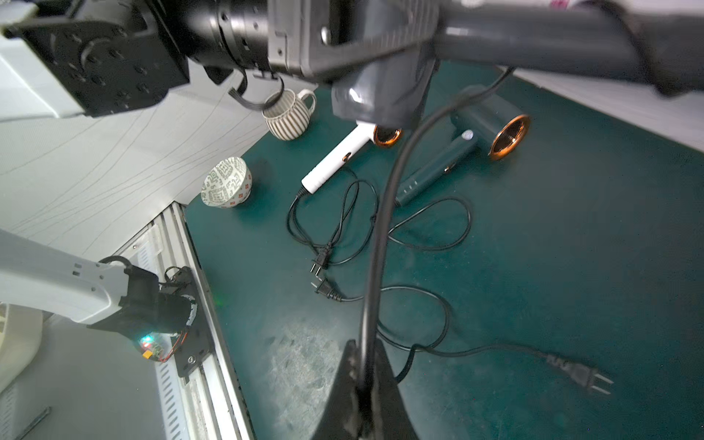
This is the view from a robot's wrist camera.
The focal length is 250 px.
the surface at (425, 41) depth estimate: 6 inches.
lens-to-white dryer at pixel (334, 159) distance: 20 inches.
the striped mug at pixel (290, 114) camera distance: 22 inches.
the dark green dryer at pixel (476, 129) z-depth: 16 inches.
